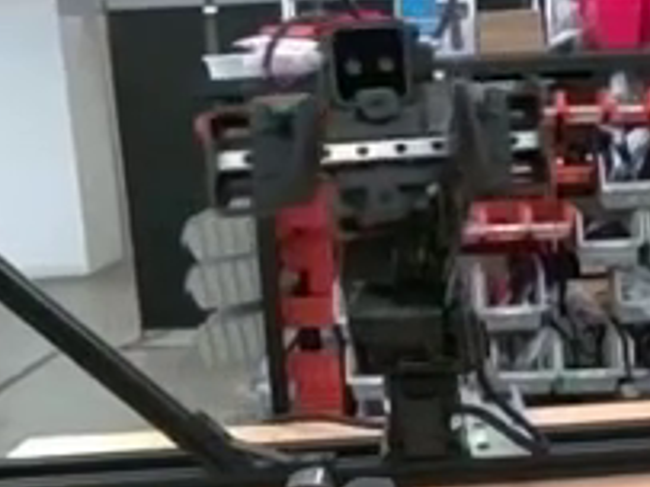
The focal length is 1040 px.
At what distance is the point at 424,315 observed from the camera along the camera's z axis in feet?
2.276

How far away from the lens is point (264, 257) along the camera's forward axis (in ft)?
8.741

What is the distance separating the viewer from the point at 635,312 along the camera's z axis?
2.249m

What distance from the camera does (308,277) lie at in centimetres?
264.1

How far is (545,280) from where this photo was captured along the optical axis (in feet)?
7.611

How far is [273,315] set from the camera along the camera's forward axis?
105.44 inches

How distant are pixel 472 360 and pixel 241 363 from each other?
211.2cm

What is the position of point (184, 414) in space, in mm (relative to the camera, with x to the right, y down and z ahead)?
(-96, 121, 728)

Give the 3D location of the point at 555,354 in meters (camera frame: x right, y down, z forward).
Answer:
(0.531, 0.253, 2.300)

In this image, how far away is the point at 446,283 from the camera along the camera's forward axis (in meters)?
0.689

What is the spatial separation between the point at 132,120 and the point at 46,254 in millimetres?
1052

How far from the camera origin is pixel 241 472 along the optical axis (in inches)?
28.56

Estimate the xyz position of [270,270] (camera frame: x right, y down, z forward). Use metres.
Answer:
(-0.129, 0.074, 2.658)

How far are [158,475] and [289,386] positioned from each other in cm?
195.5

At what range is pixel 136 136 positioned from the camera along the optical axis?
16.133 feet
